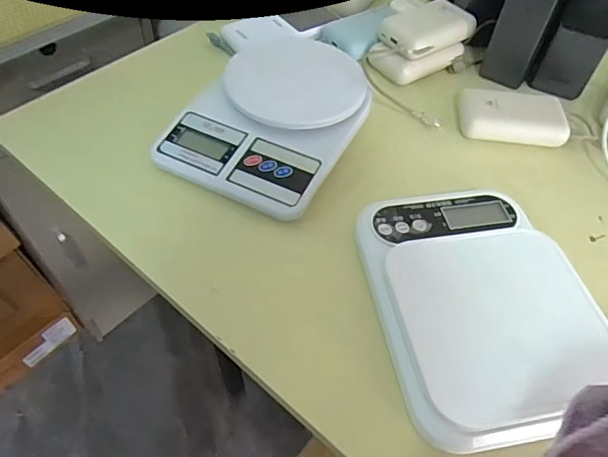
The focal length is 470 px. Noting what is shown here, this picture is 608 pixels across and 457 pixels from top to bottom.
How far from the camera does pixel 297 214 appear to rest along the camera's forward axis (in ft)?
1.29

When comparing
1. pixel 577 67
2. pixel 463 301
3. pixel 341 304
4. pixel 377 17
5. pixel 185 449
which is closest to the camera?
pixel 463 301

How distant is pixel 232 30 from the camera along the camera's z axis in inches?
22.25

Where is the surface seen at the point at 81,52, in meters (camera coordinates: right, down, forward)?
(-0.318, -0.251, 0.672)

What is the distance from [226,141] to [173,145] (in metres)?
0.05

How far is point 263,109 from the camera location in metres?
0.45

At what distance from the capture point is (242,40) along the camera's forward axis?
1.802 ft

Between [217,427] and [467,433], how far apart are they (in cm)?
83.1

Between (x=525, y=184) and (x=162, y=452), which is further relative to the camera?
(x=162, y=452)

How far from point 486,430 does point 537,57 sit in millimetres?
411

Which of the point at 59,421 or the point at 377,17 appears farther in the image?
the point at 59,421

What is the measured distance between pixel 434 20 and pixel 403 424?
0.43 metres

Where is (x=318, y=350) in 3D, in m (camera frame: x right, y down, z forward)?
(0.011, 0.088, 0.342)

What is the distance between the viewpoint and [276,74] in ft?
1.56

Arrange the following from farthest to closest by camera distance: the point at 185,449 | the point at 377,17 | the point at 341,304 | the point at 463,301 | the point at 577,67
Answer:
1. the point at 185,449
2. the point at 377,17
3. the point at 577,67
4. the point at 341,304
5. the point at 463,301

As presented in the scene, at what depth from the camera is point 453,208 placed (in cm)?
39.2

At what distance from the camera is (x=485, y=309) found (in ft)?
1.05

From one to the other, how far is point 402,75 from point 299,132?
6.30 inches

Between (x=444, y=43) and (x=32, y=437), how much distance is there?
1.08m

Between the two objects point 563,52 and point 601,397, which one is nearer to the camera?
point 601,397

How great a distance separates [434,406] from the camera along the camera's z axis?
28.1 centimetres

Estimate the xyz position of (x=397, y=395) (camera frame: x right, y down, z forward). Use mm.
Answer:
(64, 113, 318)

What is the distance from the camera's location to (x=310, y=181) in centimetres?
40.8
